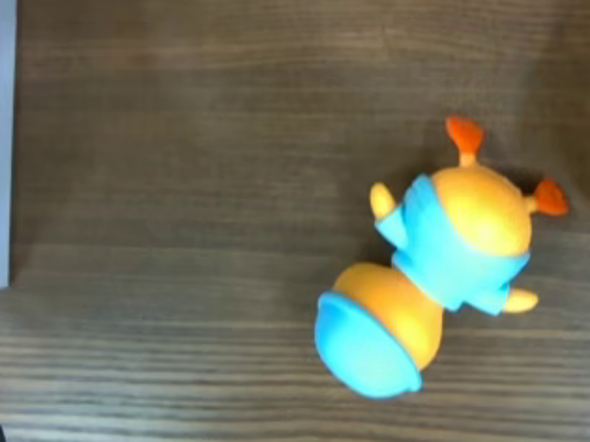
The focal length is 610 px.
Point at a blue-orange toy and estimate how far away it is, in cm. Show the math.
Location: (457, 227)
Edges: (348, 386), (505, 178)
Apparent size = √((505 − 348)² + (386 − 178)²) = 261 px
Physical size ≈ 10.1 cm
Depth = focal length × physical size / apparent size = 610 × 10.1 / 261 = 23.6 cm
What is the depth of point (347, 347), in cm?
23.5
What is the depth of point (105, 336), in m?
0.296
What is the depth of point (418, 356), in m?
0.236
